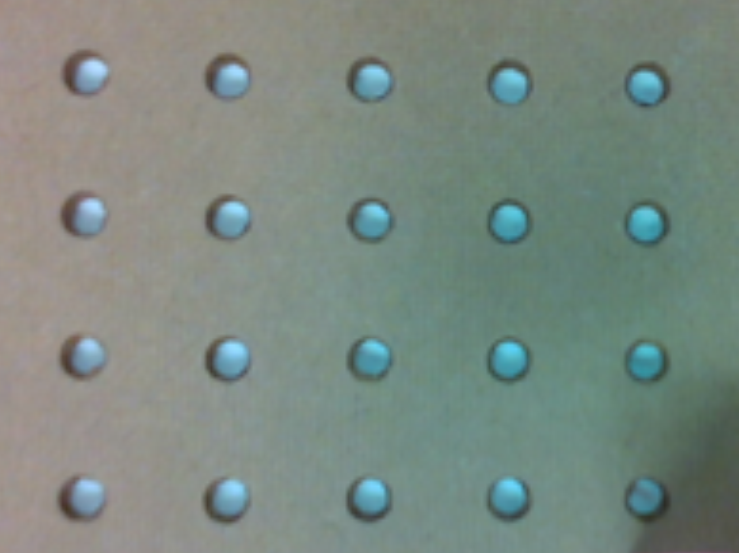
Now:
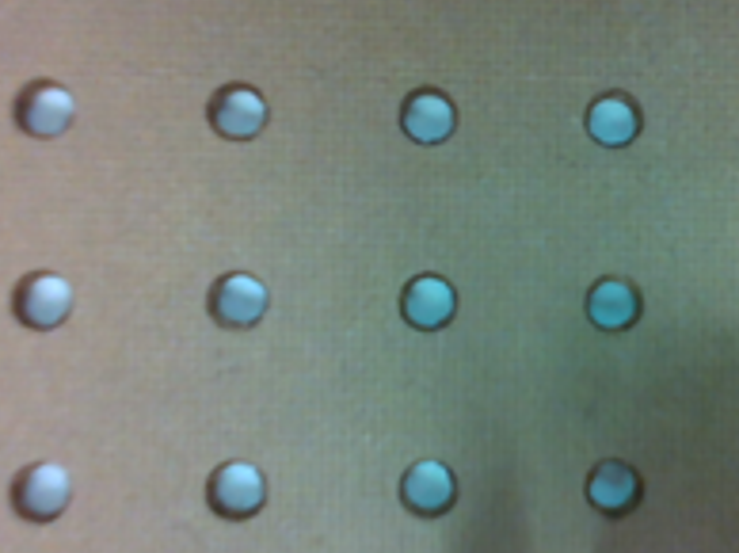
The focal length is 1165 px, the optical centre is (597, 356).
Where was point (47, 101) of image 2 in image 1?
[229, 211]
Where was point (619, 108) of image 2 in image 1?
[650, 214]
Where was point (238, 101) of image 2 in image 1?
[369, 210]
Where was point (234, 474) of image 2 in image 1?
[366, 487]
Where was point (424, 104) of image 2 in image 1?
[506, 212]
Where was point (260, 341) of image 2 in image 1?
[386, 389]
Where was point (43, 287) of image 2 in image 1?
[228, 350]
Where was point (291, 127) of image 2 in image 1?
[409, 231]
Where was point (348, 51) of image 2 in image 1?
[451, 175]
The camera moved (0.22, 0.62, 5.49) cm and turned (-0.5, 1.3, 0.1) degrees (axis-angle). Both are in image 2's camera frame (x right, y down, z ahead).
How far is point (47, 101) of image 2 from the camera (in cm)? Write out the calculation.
Match in image 1: (229, 211)
Lens distortion: small
With the camera's turn undone = (229, 211) rotated by (0.5, -1.3, -0.1) degrees = (199, 200)
Disparity in x = 199 − 47 = 152 px
Pixels from centre = 199 − 597 = -398 px
Depth = (focal length × move right − pixels from centre × move ahead) ÷ disparity = (1165 × 0.22 − (-398) × 5.49) ÷ 152 = (256.3 − (-2185.02)) ÷ 152 = 2441.32 ÷ 152 = 16.1 cm
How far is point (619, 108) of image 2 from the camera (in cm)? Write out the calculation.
Match in image 1: (650, 214)
Lens distortion: small
With the camera's turn undone = (650, 214) rotated by (0.5, -1.3, -0.1) degrees = (623, 204)
Disparity in y = 204 − 108 = 96 px
Pixels from centre = 204 − 356 = -152 px
Depth = (focal length × move down − pixels from centre × move ahead) ÷ disparity = (1165 × 0.62 − (-152) × 5.49) ÷ 96 = (722.3 − (-834.48)) ÷ 96 = 1556.78 ÷ 96 = 16.2 cm
